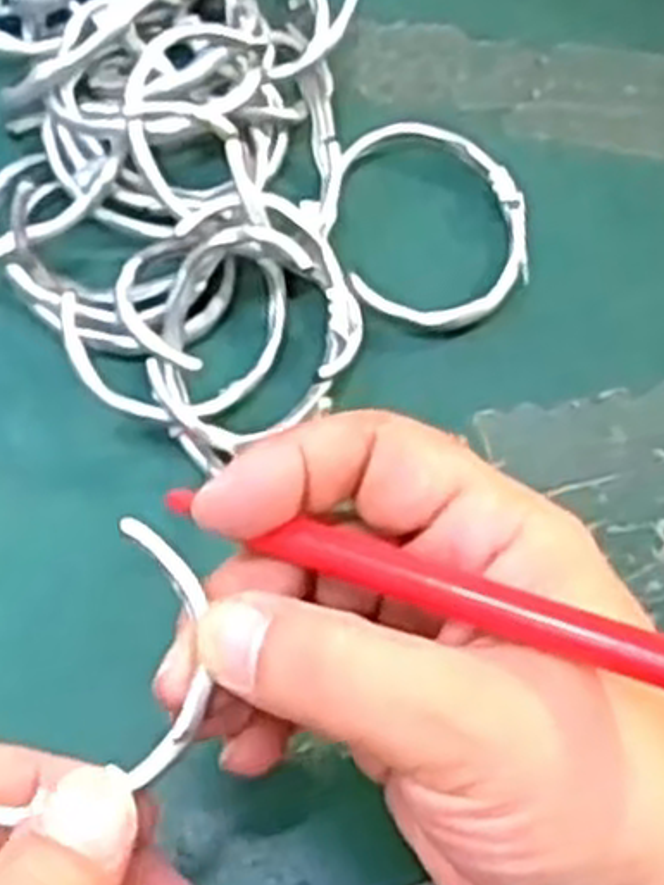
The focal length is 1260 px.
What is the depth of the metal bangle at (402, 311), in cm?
36.5
